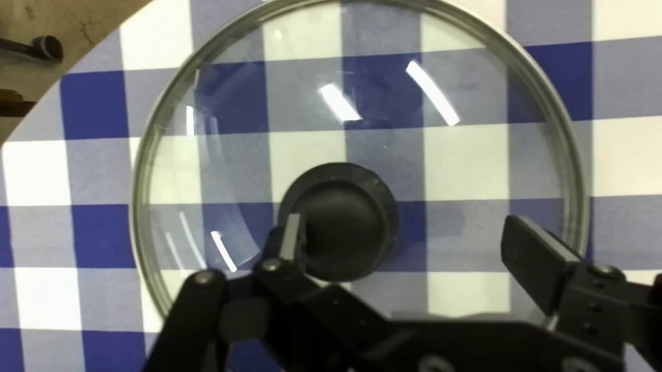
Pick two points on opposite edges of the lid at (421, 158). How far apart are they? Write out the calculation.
Real span ~ 25.5 cm
Edges: (137, 155), (579, 160)
Apparent span = sqrt((579 - 137)**2 + (160 - 155)**2) = 442 px
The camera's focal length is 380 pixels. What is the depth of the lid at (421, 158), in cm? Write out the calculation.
Depth = focal length * real span / apparent span = 380 * 25.5 / 442 = 21.9 cm
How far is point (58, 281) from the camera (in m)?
0.258
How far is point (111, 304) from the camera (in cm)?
25.4
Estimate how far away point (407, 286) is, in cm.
22.6
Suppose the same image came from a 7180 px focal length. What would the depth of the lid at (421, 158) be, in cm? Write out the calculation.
Depth = focal length * real span / apparent span = 7180 * 25.5 / 442 = 414.2 cm
